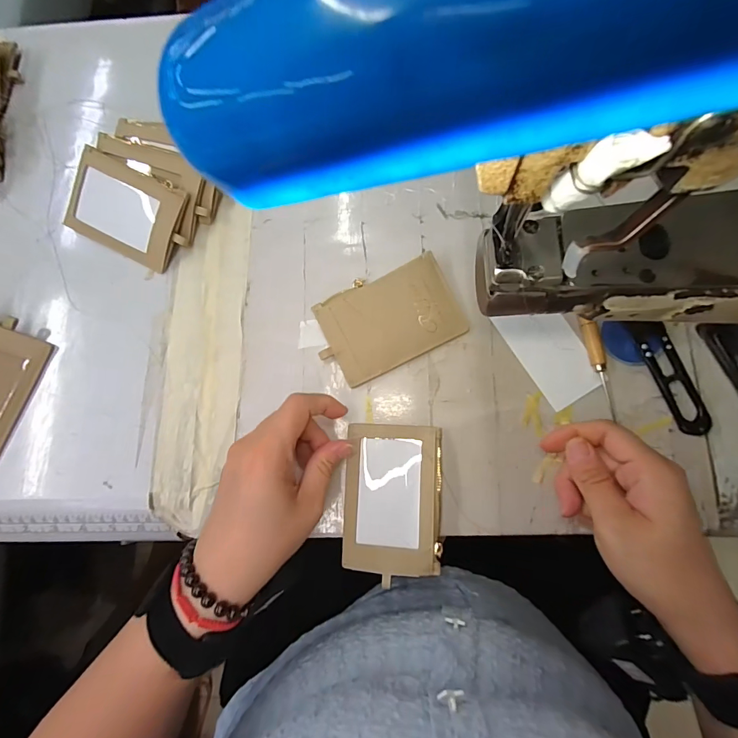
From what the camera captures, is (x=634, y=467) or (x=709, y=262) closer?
(x=709, y=262)

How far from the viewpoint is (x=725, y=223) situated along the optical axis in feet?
0.595

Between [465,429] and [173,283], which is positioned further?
[173,283]

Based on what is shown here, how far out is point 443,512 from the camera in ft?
1.036

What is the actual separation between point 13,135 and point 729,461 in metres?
0.712

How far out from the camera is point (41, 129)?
408 mm

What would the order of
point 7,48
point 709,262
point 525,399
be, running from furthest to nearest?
1. point 7,48
2. point 525,399
3. point 709,262

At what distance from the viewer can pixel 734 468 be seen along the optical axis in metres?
0.299

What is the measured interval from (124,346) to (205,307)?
78 millimetres

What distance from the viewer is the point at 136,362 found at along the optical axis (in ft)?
1.145

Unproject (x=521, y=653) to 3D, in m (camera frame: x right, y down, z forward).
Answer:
(0.113, 0.210, 0.296)

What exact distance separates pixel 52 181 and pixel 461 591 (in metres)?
0.556

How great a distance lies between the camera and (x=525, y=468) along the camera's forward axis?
12.43 inches

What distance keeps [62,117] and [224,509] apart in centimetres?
44.4

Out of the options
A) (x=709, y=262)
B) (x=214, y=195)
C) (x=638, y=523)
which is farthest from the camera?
(x=214, y=195)

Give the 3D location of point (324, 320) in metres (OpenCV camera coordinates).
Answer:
(-0.036, -0.040, 0.328)

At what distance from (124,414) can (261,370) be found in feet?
0.399

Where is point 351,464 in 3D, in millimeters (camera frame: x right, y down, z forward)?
(-14, 76, 318)

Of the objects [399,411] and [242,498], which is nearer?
[242,498]

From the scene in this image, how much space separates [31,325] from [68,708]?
300 mm

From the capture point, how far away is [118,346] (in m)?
0.351

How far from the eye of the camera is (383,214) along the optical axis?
35.0 centimetres

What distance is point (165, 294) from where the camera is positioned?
360 millimetres
